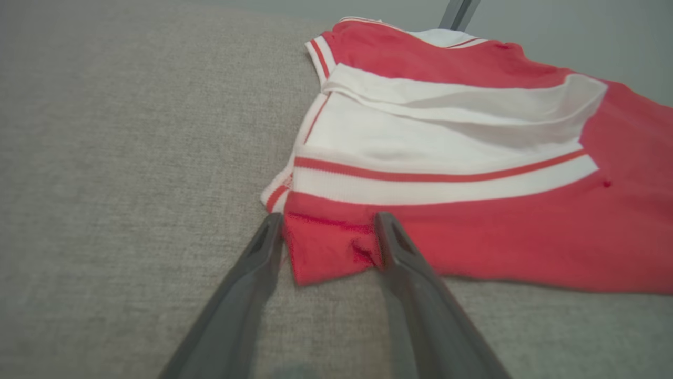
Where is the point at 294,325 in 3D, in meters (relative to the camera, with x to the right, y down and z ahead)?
(-0.013, 0.040, 0.082)

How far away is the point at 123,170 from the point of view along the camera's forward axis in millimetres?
101

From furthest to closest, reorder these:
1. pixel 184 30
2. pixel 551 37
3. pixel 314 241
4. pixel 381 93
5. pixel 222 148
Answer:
pixel 551 37 > pixel 184 30 > pixel 381 93 > pixel 222 148 > pixel 314 241

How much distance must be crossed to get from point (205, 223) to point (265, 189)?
27 millimetres

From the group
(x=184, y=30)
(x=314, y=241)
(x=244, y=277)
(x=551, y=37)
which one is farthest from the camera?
(x=551, y=37)

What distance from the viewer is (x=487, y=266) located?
0.10 m

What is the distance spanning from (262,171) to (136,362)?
7.7 centimetres

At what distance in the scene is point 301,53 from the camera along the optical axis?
19.0 centimetres

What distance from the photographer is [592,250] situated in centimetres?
11.1

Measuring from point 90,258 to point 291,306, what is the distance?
0.223 ft

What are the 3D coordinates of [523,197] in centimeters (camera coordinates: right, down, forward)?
(9.1, -0.2, 12.2)

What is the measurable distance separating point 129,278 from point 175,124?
0.244 ft

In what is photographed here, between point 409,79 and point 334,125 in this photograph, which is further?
point 409,79

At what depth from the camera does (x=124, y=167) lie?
10.3cm

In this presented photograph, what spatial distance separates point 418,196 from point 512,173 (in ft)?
0.19

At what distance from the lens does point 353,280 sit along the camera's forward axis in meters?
0.09

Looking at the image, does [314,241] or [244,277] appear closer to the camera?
[244,277]

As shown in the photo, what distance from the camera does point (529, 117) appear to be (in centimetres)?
16.3

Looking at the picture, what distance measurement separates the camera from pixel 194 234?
0.302 feet

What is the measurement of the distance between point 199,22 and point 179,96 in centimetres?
11.3

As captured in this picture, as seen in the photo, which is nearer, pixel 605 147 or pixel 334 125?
pixel 334 125

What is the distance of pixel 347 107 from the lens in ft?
0.47

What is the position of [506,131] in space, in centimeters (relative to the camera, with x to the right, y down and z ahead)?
(9.9, -4.0, 14.6)
